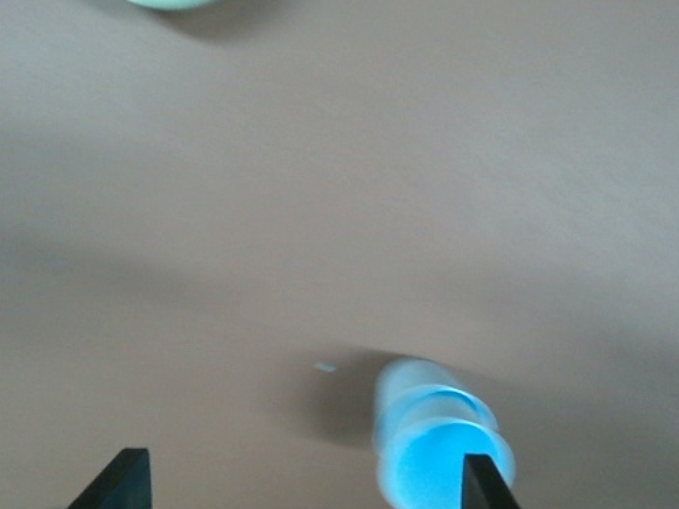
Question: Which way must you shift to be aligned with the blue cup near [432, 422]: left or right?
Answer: right

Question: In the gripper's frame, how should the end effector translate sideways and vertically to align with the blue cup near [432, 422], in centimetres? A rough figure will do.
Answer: right: 7, then down: 4

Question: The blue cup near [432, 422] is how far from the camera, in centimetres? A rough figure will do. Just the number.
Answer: 32

